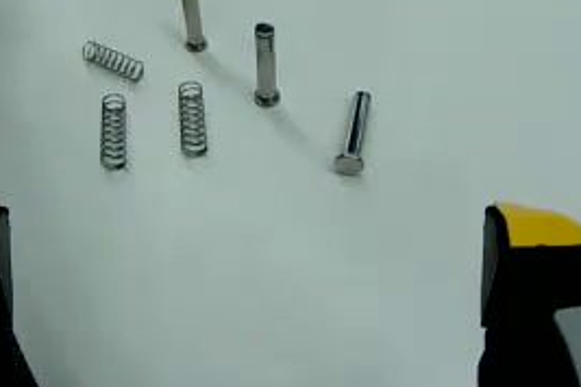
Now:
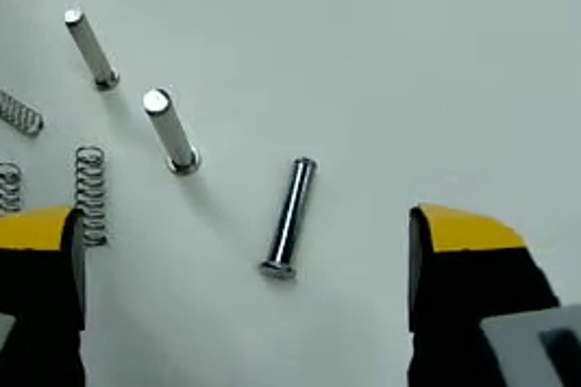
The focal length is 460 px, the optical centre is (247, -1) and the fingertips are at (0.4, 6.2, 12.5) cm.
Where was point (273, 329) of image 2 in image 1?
[345, 211]
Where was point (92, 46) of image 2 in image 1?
[193, 8]
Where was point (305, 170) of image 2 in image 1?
[364, 99]
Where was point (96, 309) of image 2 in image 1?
[198, 202]
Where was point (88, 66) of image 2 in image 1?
[185, 28]
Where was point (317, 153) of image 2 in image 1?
[371, 91]
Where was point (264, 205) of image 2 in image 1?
[332, 126]
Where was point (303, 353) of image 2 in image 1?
[371, 228]
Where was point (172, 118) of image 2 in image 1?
[271, 51]
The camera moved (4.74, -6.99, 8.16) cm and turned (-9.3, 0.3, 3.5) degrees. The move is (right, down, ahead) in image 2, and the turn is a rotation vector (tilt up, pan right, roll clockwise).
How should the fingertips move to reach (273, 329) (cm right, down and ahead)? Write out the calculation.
Same point in image 1: (345, 211)
Lens distortion: too large to triangulate
Estimated depth ≈ 16.3 cm
Right of the camera ≈ 1.1 cm
Down from the camera ≈ 14.4 cm
From the fingertips = (right, down, depth) - fingertips = (1.1, 14.4, 16.3) - (0.4, 6.2, 12.5) = (0.7, 8.2, 3.8) cm
Between the fingers? no
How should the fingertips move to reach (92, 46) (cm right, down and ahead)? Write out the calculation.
Same point in image 1: (193, 8)
Lens distortion: small
With the camera's turn undone = (193, 8) rotated by (9.3, -0.3, -3.5) degrees = (188, -64)
Parallax in y = -64 - 46 = -110 px
Pixels from centre = -64 - (-1) = -63 px
Depth = (focal length · move down - pixels from centre · move ahead) / parallax = (460 · (-6.99) - (-63) · 8.16) / (-110) = (-3215.4 - (-514.08)) / (-110) = -2701.32 / (-110) = 24.6 cm
Right of the camera ≈ -8.6 cm
Down from the camera ≈ 2.6 cm
From the fingertips = (right, down, depth) - fingertips = (-8.6, 2.6, 24.6) - (0.4, 6.2, 12.5) = (-9.0, -3.6, 12.1) cm
Between the fingers? no
